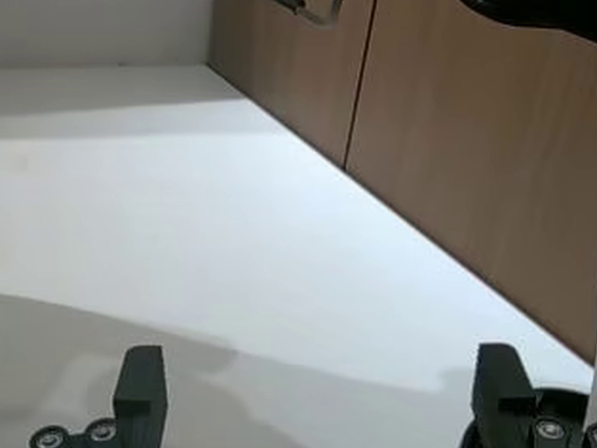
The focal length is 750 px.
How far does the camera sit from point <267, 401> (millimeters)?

Around 443mm.

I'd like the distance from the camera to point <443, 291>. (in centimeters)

Around 58.2cm.

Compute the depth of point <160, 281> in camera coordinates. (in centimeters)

Around 53.1cm.

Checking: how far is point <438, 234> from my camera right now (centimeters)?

Around 66.1cm.

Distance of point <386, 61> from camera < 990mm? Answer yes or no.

Yes.

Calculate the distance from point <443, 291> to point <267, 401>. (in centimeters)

Around 19.8cm.

